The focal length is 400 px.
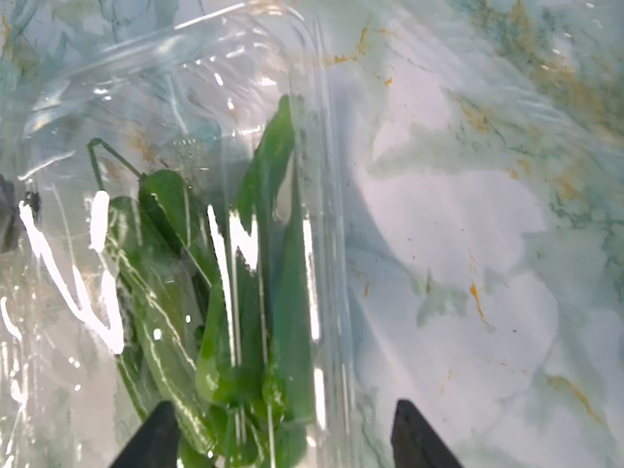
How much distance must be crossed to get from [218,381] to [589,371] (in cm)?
12.2

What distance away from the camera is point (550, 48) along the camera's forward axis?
0.473ft

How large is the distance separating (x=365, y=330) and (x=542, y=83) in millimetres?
105

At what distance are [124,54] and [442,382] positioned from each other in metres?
0.203

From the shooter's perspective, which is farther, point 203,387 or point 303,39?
point 303,39

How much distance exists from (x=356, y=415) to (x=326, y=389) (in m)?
0.014

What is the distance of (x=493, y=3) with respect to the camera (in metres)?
0.148

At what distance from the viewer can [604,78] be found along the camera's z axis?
14.1cm

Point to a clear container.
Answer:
[174, 51]

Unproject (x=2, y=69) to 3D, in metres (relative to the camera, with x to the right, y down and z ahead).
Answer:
(-0.192, -0.095, 0.219)

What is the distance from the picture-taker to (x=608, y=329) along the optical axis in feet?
0.467

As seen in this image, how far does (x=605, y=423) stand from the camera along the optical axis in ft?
0.470

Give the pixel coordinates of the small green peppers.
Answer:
[236,291]

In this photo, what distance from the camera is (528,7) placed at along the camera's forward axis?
0.478 ft

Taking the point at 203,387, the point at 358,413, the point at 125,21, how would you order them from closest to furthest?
the point at 203,387 → the point at 358,413 → the point at 125,21

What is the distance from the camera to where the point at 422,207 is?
156 mm

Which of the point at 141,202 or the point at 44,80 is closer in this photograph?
the point at 141,202

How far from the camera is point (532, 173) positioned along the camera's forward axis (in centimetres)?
14.7

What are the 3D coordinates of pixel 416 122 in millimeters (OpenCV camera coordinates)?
(40, -40, 156)
